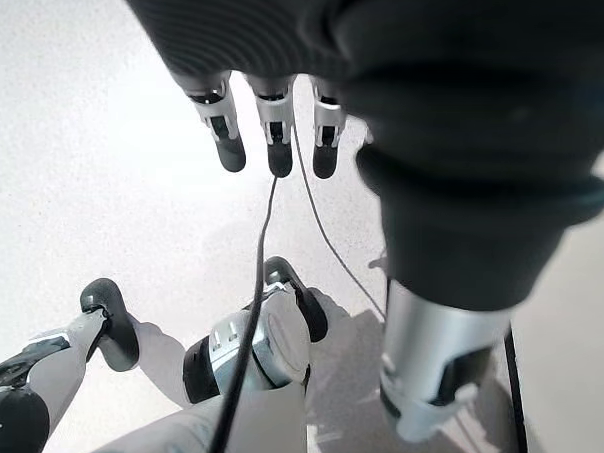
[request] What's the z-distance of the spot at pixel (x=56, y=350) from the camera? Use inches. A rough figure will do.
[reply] roughly 16 in
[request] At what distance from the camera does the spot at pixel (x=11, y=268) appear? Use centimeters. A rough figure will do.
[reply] roughly 65 cm
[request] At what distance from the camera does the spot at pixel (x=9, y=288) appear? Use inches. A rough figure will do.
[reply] roughly 25 in
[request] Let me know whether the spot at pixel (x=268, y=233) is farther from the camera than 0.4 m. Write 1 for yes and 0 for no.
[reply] 1
